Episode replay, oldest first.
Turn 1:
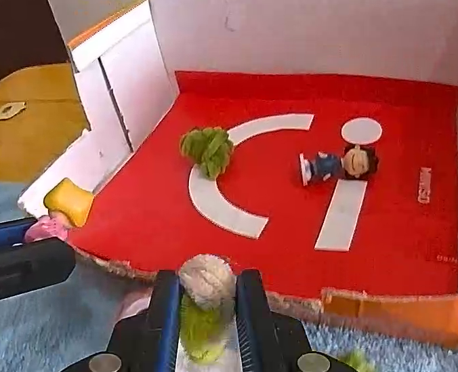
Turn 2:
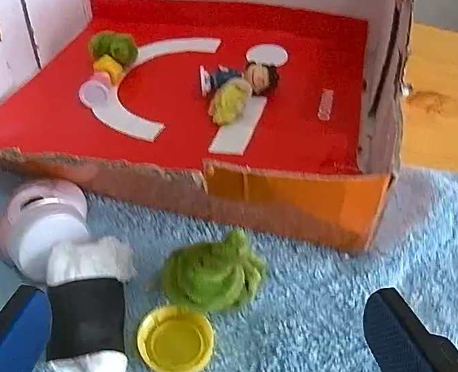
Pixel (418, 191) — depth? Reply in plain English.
The range from the camera to pixel (418, 191) is 8.5 in.
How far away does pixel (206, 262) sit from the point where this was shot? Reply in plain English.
The z-distance from the camera to pixel (206, 262) is 6.0 in.
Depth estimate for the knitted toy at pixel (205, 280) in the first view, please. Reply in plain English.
The z-distance from the camera to the knitted toy at pixel (205, 280) in the first view is 4.5 in.
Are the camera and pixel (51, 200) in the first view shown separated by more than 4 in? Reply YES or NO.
YES
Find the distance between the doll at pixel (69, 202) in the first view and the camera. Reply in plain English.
The doll at pixel (69, 202) in the first view is at a depth of 6.9 in.
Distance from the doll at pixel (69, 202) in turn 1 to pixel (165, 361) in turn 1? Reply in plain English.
As the crow flies, pixel (165, 361) in turn 1 to the doll at pixel (69, 202) in turn 1 is 4.5 in.
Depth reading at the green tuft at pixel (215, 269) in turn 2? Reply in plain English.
The camera's distance to the green tuft at pixel (215, 269) in turn 2 comes out to 6.0 in.
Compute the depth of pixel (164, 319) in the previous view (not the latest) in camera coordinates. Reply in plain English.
From the look of it, pixel (164, 319) in the previous view (not the latest) is 3.7 in from the camera.
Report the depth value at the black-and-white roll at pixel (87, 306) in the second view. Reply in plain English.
The black-and-white roll at pixel (87, 306) in the second view has a depth from the camera of 6.2 in.
